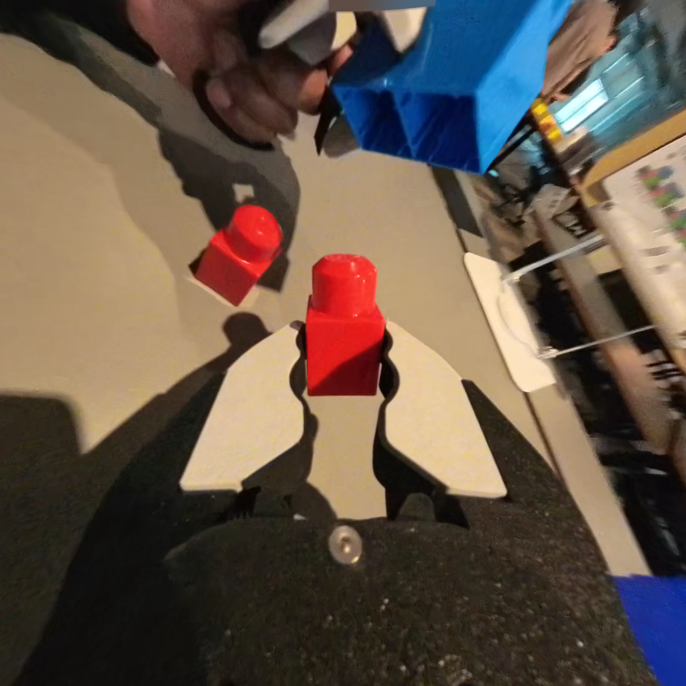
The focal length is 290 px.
what is distance between the surface at column 317, row 90 and the surface at column 529, row 397
Tell me briefly.
43 centimetres
What's the distance from my viewpoint to the surface at column 141, row 424? Tell me briefly.
Approximately 14 centimetres.
Is the surface at column 682, row 105 farther from the camera than the surface at column 317, row 90, or is it the other way around? Tell me briefly.
The surface at column 682, row 105 is further.
What distance is the surface at column 633, row 79 from the camera at? Tell me briefly.
Its depth is about 451 centimetres.
I want to know how far the surface at column 270, row 172 is from the camera. Tell me briefly.
It's roughly 26 centimetres from the lens.
